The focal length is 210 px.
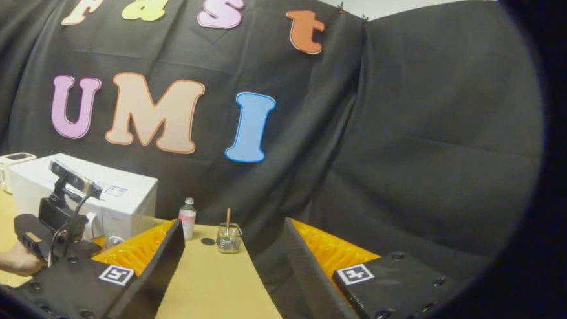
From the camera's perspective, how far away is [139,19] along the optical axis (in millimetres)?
430

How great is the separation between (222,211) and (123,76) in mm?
687

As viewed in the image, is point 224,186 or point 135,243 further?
point 224,186

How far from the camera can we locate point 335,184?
816 millimetres

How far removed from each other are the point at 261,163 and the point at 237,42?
51.3 centimetres

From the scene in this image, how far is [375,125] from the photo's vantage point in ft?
2.28

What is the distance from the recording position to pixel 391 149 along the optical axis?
631 mm

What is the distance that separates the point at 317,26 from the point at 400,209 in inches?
31.87

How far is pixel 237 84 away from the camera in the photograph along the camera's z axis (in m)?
0.65

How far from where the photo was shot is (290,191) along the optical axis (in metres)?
0.86

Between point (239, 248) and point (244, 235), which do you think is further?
point (244, 235)

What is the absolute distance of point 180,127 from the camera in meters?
0.62

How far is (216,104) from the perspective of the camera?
644mm

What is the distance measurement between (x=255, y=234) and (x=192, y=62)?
2.672 ft

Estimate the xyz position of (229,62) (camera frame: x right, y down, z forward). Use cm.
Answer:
(-17.1, -37.4, 61.1)

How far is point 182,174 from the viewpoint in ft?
2.21

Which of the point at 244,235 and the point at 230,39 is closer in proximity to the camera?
the point at 230,39

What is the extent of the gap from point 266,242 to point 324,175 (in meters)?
0.44

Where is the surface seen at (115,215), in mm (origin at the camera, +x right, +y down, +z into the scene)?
(-331, 148, 306)

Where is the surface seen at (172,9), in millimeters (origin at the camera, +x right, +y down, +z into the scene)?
(-365, -609, 466)

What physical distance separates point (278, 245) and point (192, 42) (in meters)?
1.03
